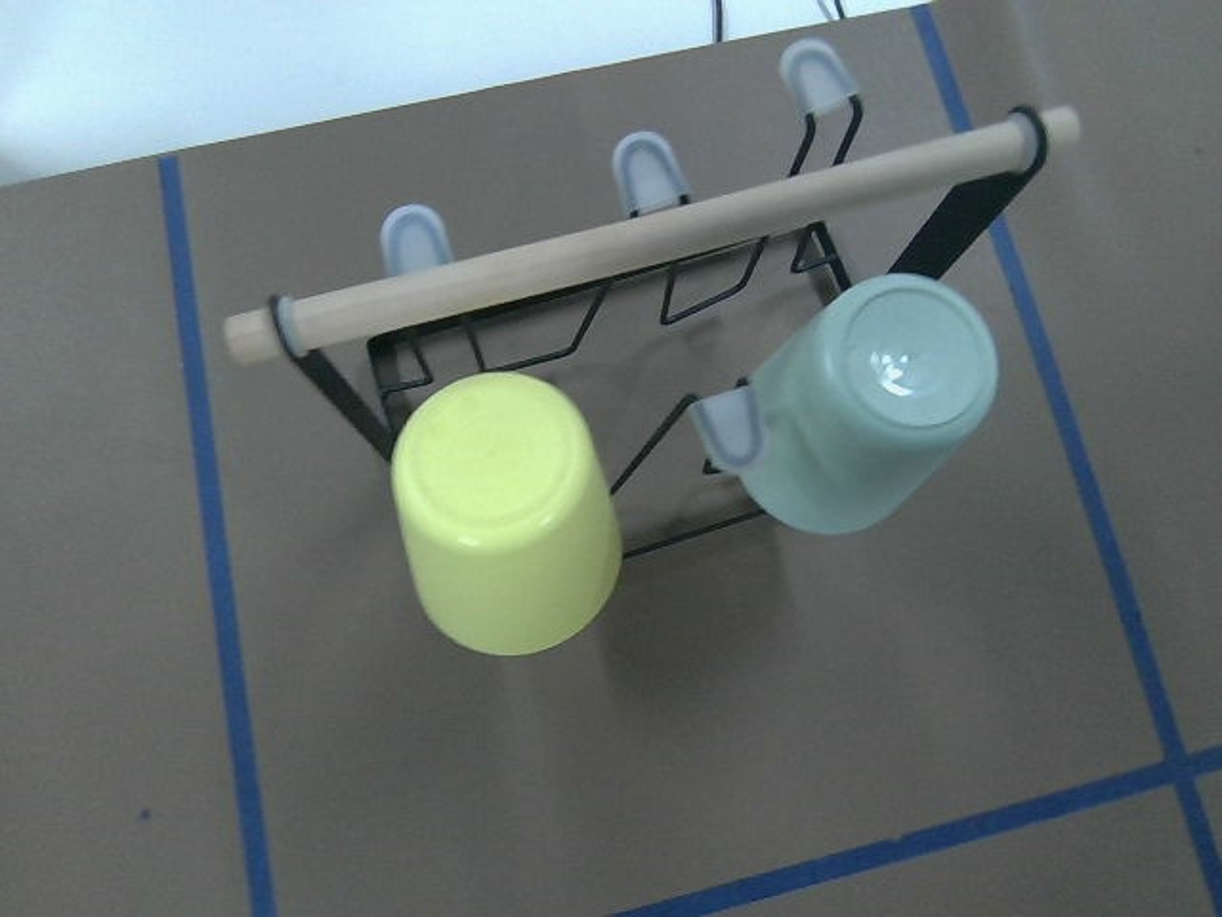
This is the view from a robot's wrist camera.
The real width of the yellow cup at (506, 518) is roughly 0.063 m.
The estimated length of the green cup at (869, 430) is 0.098 m.
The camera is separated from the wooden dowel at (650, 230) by 0.245 m.
